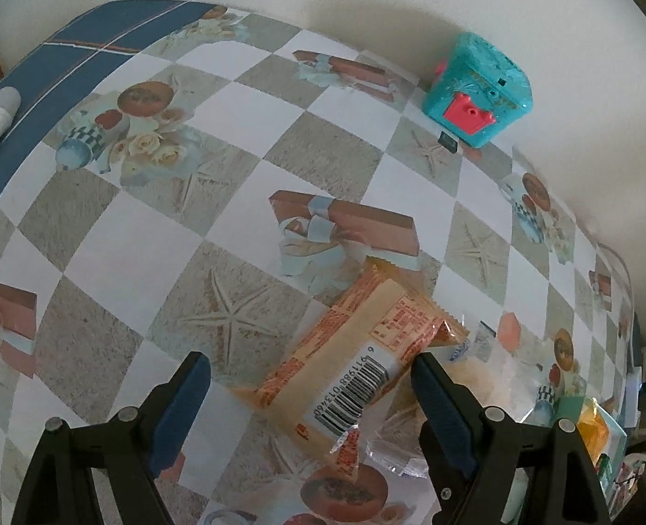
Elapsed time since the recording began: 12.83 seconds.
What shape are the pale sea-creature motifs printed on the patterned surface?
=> Five-armed star shapes
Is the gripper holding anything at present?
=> The gripper does not appear to be holding anything, as its jaws are open.
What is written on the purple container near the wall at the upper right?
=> The container is turquoise, not purple.
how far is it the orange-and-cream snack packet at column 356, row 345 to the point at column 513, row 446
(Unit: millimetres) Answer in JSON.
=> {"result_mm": 69}
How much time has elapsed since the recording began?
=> A total of 12.83 seconds has elapsed since the recording began.
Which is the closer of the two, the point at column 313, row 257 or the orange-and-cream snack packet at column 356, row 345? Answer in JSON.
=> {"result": "orange-and-cream snack packet at column 356, row 345"}
